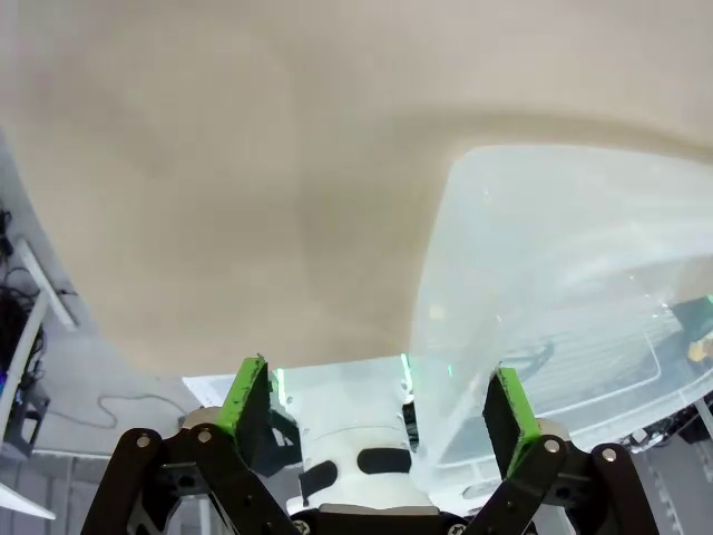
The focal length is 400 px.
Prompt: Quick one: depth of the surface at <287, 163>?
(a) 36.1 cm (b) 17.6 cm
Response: b

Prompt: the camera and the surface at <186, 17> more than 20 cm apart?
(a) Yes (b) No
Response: b

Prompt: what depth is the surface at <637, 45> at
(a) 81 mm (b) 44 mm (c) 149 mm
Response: c

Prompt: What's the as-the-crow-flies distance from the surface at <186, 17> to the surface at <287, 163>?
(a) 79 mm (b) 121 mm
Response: a

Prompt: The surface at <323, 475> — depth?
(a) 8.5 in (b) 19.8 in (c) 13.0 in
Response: c

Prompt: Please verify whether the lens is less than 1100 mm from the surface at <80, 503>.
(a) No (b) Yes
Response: a

